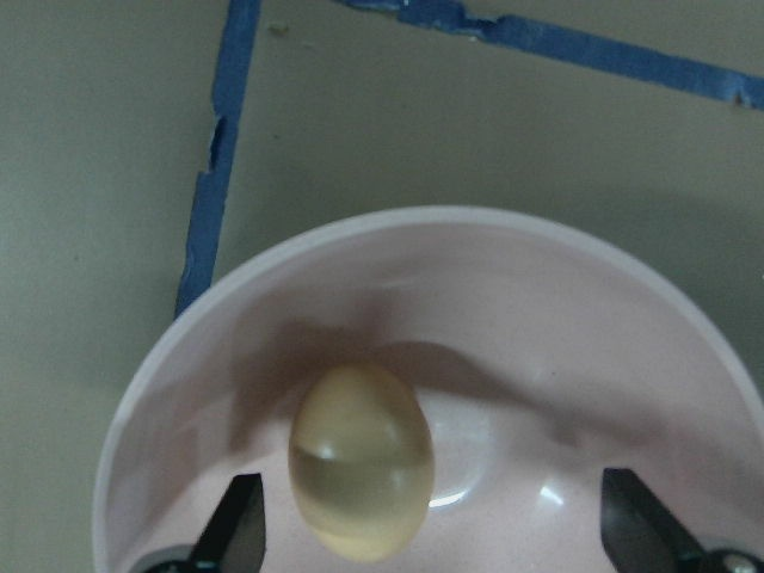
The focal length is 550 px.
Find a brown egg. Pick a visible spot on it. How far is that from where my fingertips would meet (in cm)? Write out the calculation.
Where the fingertips would meet: at (428, 487), depth ≈ 16.0 cm
Brown egg: at (361, 478), depth ≈ 14.9 cm
Ahead = object depth - fingertip depth = 14.9 - 16.0 = -1.1 cm
Right of the fingertips ≈ -1.9 cm
Down from the fingertips ≈ -0.7 cm
Straight-line distance = √(ahead² + right² + down²) = √((-1.1)² + (-1.9)² + (-0.7)²) = 2.3 cm
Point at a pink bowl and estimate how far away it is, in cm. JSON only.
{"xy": [536, 310], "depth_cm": 15.6}
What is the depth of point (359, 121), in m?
0.172
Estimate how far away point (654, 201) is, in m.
0.177
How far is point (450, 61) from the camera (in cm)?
17.0
